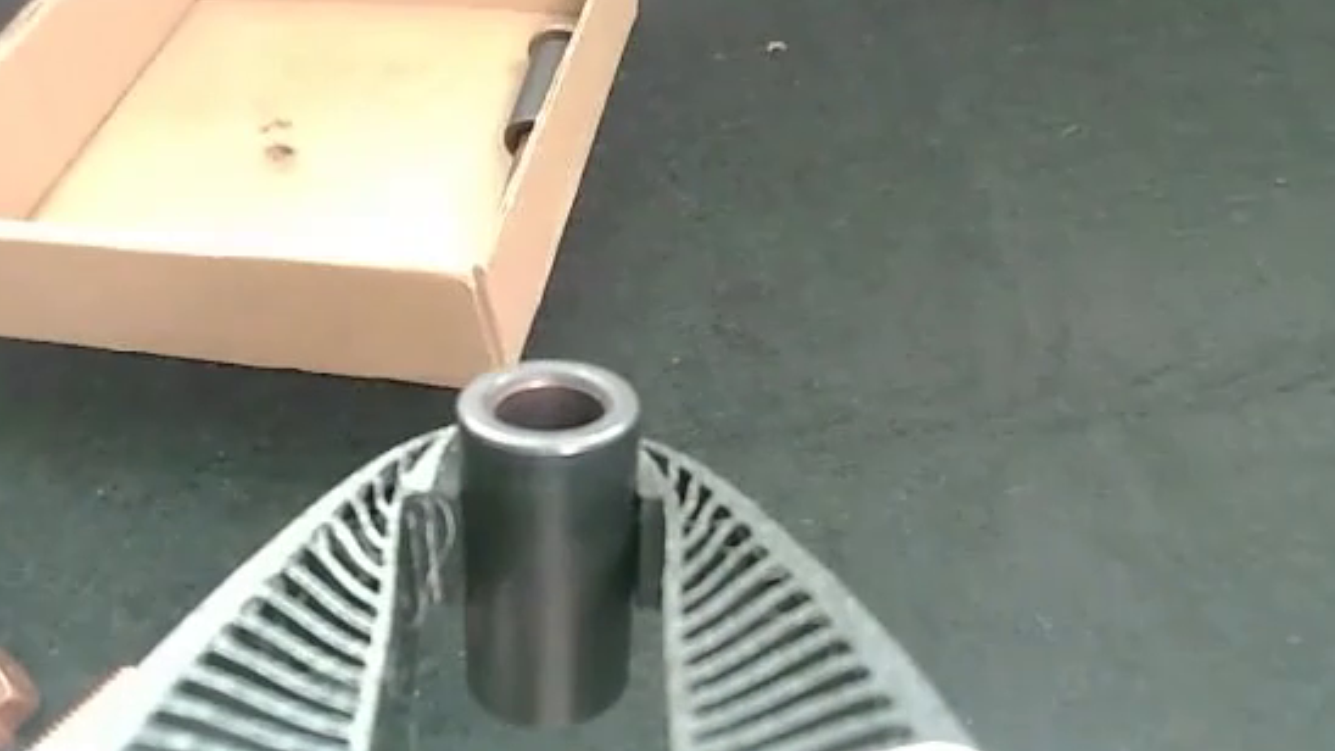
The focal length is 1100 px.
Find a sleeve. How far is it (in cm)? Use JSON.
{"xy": [542, 596], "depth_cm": 11.8}
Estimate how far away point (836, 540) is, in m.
0.224
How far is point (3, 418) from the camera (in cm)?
27.8
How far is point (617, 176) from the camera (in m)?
0.307
